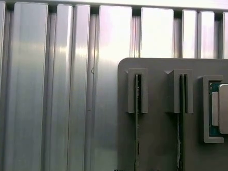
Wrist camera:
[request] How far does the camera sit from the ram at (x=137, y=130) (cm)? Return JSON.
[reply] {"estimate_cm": 16.1}
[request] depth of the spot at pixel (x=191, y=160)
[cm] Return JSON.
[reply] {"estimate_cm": 17.1}
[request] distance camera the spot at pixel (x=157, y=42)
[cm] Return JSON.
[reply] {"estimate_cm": 19.2}
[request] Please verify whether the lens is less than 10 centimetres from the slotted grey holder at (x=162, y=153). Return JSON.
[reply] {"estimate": false}
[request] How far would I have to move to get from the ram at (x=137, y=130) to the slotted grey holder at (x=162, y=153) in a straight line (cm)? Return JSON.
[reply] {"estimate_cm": 3.5}
